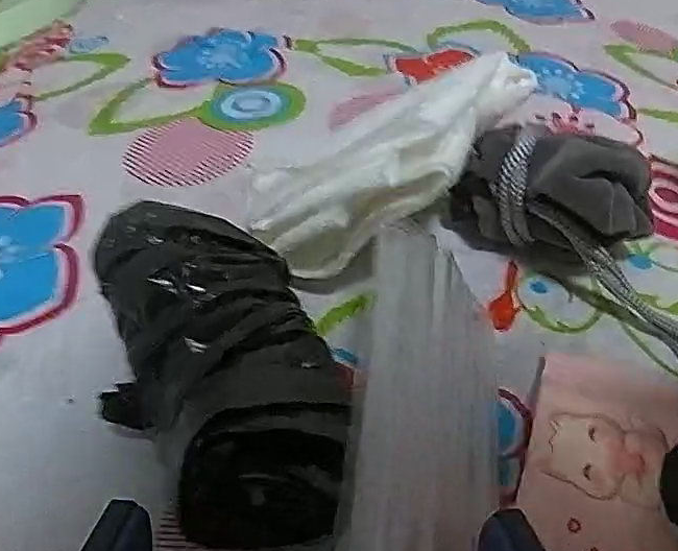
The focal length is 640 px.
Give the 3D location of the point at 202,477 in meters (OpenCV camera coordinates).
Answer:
(-0.024, 0.035, 0.106)

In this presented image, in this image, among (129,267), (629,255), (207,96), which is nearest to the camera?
(129,267)

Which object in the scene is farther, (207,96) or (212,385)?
(207,96)

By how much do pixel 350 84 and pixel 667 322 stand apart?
0.594 ft

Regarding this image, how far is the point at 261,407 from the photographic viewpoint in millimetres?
115

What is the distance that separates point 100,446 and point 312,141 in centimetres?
14.9

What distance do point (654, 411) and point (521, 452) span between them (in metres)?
0.036

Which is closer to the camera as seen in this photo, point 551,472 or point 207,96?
point 551,472

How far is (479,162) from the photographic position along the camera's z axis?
18.4cm

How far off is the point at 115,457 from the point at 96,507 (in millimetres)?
15

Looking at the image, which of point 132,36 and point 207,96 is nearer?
point 207,96

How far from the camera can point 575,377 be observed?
151mm

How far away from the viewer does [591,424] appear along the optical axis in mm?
140

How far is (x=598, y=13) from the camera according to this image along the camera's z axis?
0.391 meters

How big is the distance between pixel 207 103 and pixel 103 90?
66 mm

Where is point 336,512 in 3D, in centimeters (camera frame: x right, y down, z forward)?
(0.0, 4.1, 10.6)

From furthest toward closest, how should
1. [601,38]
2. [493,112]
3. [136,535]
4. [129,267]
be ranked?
[601,38] → [493,112] → [129,267] → [136,535]

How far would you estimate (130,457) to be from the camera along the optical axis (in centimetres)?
14.8

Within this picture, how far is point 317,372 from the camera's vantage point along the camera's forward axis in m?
0.126

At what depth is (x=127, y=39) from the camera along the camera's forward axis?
36.1 cm

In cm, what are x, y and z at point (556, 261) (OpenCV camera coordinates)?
(7.0, -0.5, 19.8)

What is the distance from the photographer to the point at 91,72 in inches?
12.86

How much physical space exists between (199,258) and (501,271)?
0.305 ft
